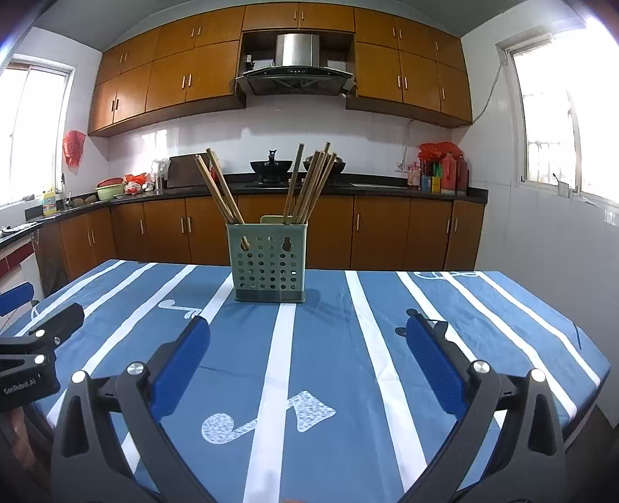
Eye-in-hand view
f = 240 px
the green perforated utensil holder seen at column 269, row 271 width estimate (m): 0.13
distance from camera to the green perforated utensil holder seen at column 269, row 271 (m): 0.41
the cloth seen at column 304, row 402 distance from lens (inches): 9
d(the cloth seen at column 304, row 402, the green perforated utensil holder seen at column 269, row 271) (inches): 9
